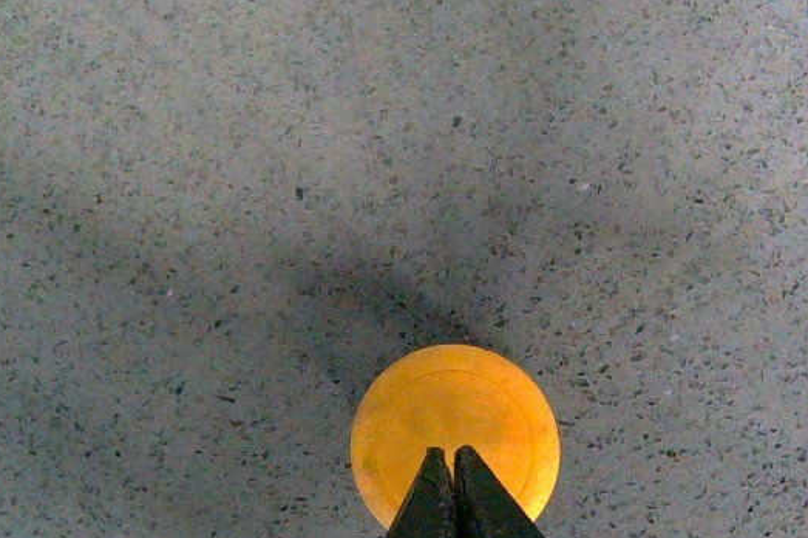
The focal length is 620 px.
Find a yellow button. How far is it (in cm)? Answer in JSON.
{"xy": [456, 404], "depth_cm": 11.1}
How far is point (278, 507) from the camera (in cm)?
18.5
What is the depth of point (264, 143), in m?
0.20
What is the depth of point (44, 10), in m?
0.22
